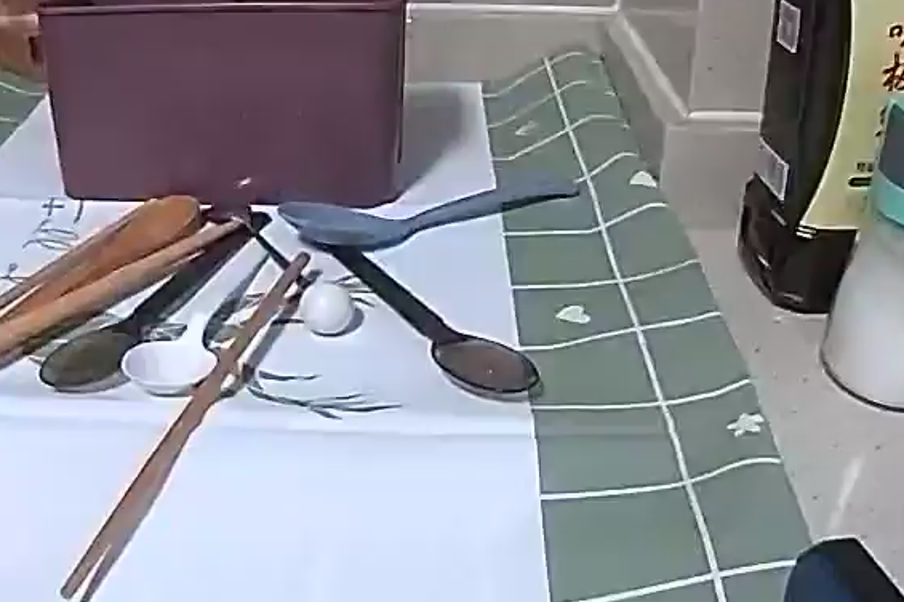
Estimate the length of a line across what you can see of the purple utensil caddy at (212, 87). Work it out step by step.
Actual size ~ 18.1 cm
Edges: (49, 85), (403, 90)
Size in pixels = sqrt((403 - 49)**2 + (90 - 85)**2) = 354 px
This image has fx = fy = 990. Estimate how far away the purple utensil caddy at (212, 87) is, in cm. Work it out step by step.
Depth = focal length * actual size / size in pixels = 990 * 18.1 / 354 = 50.6 cm
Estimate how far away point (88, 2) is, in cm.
52.7
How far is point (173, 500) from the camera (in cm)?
30.9
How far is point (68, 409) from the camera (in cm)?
34.9
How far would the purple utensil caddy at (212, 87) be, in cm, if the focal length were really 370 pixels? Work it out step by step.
Depth = focal length * actual size / size in pixels = 370 * 18.1 / 354 = 18.9 cm
